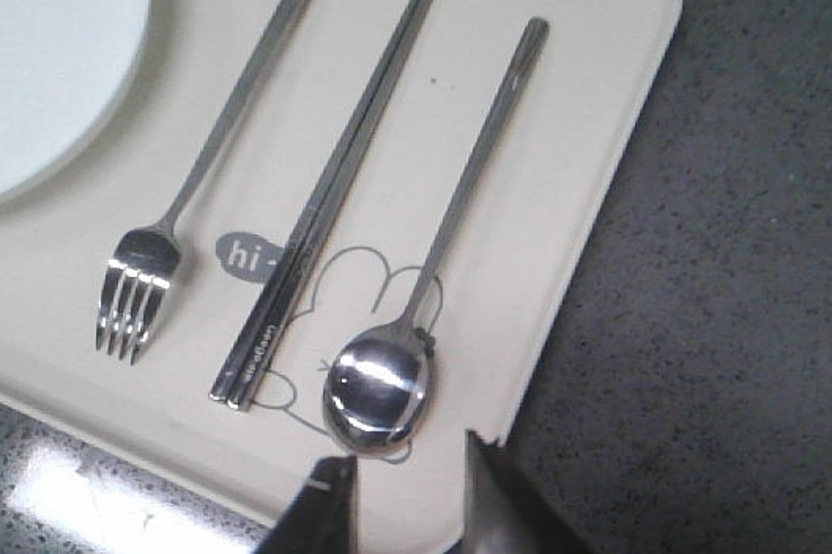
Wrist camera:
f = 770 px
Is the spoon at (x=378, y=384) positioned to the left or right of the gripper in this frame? Pretty sure it's left.
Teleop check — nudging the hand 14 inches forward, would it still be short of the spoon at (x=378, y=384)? no
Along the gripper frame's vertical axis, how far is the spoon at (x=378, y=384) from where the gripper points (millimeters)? The up/down move of the end effector in its own frame that lines it up with the spoon at (x=378, y=384) is 53 millimeters down.
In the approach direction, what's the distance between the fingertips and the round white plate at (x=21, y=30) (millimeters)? I'd say 243 millimeters.
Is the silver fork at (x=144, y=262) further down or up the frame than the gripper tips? In the frame, the silver fork at (x=144, y=262) appears further up.
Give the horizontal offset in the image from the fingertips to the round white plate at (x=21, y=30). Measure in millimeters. Maybe 162 millimeters left.
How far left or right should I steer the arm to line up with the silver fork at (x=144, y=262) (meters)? 0.10 meters left to line up with the silver fork at (x=144, y=262).
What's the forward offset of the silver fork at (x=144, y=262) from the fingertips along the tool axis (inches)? 7 inches from the fingertips.
